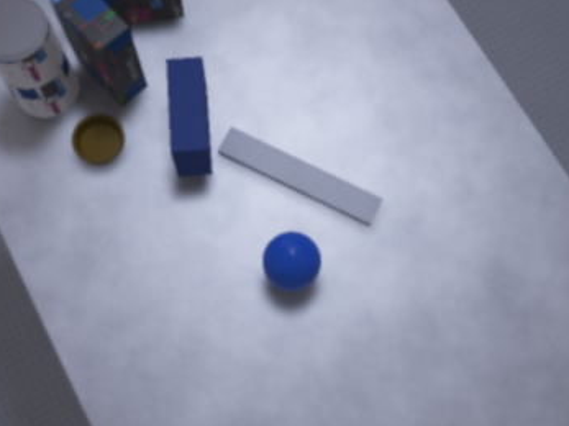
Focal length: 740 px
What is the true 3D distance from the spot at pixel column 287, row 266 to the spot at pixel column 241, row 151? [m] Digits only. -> 0.145
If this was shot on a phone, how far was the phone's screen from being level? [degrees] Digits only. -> 19
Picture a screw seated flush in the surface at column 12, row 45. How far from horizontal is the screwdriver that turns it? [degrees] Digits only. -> 89
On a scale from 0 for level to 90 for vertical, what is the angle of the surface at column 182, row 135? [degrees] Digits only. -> 0
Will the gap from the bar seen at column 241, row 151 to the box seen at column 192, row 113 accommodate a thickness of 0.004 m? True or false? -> true
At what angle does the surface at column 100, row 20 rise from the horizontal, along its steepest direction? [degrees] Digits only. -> 0
